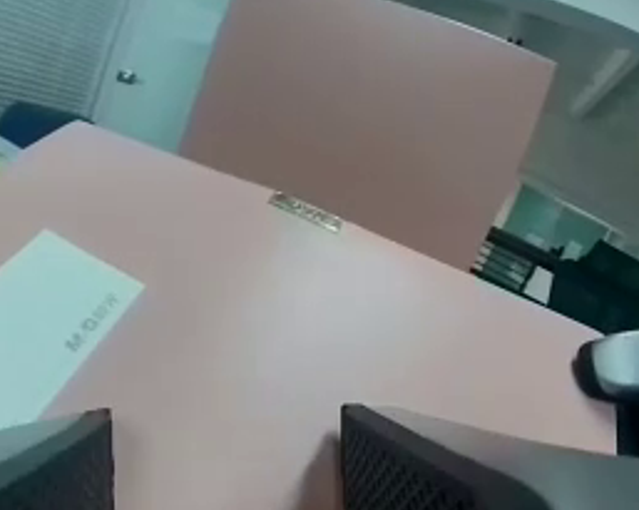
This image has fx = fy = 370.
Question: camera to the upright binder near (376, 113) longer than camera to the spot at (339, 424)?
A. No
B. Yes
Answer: B. Yes

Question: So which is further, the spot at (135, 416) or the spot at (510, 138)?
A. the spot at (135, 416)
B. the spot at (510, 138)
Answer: B. the spot at (510, 138)

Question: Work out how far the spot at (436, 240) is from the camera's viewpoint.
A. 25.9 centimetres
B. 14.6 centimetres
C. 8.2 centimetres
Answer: A. 25.9 centimetres

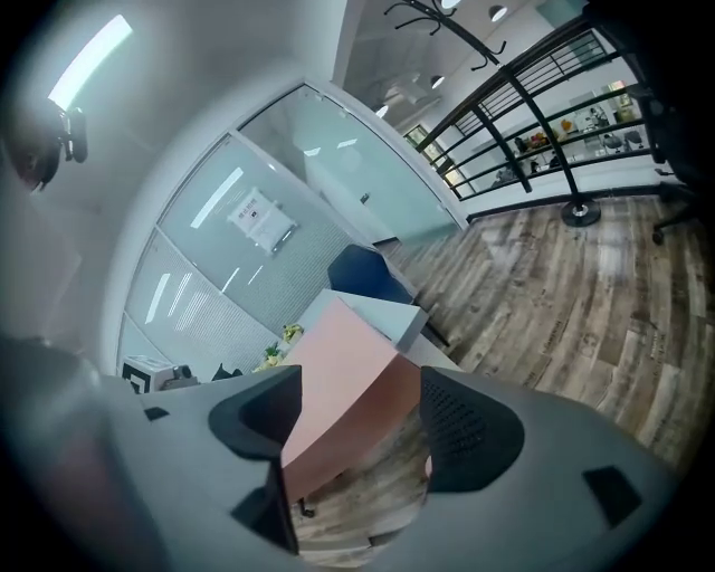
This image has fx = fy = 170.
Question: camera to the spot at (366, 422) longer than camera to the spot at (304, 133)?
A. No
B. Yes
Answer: A. No

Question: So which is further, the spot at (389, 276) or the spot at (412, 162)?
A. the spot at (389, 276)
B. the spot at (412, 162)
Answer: B. the spot at (412, 162)

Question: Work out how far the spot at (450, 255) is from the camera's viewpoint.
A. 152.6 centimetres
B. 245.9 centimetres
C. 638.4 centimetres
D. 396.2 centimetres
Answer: A. 152.6 centimetres

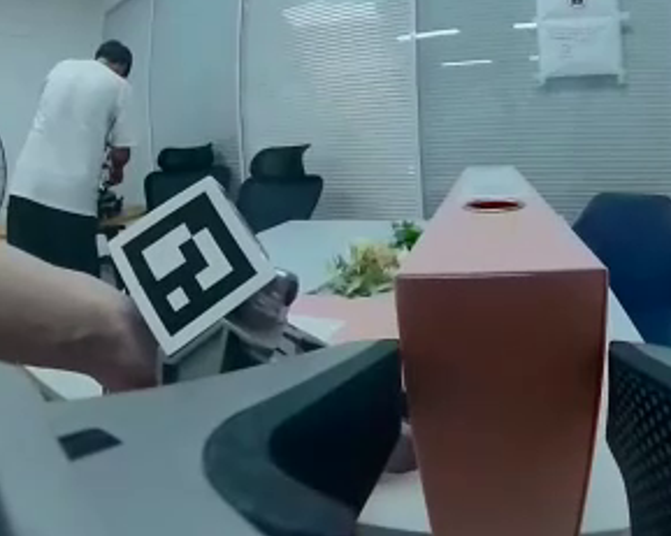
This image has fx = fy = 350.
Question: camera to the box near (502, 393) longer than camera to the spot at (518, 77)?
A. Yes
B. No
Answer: B. No

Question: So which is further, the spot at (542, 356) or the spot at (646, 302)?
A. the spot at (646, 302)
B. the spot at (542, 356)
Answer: A. the spot at (646, 302)

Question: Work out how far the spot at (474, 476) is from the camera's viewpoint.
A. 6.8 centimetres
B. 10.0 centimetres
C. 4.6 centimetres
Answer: B. 10.0 centimetres

